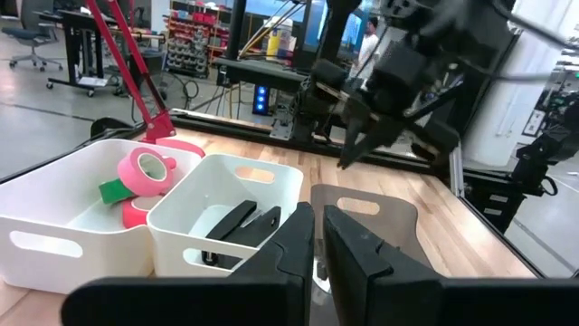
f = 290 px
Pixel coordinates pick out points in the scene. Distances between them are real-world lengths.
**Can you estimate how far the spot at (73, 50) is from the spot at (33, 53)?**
about 1.22 m

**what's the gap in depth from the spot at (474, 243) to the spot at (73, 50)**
about 2.92 m

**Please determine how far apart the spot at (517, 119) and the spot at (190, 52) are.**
about 4.23 m

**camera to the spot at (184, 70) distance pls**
about 3.86 m

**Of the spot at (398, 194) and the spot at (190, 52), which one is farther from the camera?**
the spot at (190, 52)

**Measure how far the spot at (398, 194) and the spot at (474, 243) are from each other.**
about 0.18 m

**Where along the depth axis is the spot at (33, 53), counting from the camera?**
about 4.04 m

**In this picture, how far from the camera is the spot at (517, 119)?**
about 3.59 m

